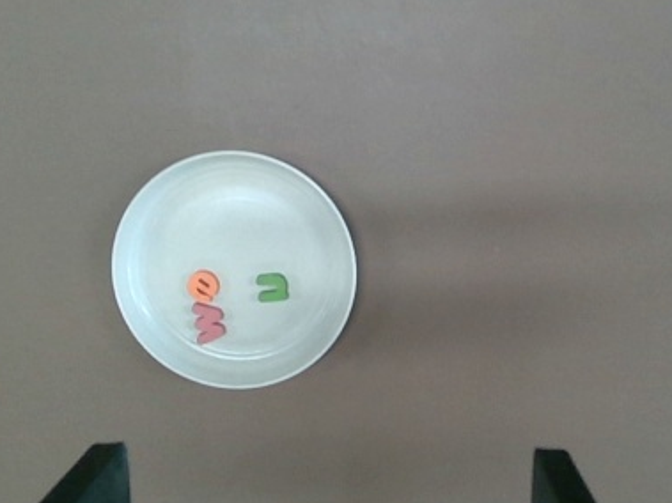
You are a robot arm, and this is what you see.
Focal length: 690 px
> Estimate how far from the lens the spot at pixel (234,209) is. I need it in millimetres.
577 mm
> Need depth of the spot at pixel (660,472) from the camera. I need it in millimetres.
605 mm
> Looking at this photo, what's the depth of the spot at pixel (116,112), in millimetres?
570 mm
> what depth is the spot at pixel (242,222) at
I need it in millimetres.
579 mm
